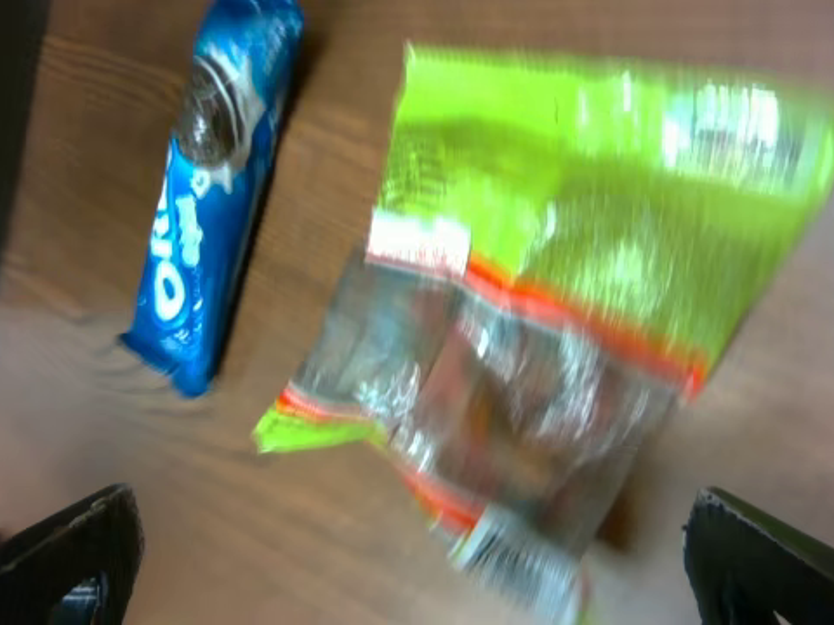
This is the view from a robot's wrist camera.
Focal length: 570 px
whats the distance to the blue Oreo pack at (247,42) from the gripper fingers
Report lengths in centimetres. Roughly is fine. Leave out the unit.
22
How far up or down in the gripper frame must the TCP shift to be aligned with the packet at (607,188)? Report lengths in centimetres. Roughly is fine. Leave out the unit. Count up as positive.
3
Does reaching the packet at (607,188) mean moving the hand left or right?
right
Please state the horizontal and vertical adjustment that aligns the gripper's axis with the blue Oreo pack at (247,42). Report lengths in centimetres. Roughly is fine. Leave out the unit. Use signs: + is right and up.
-7, 8
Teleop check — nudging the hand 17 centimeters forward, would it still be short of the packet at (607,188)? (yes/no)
No
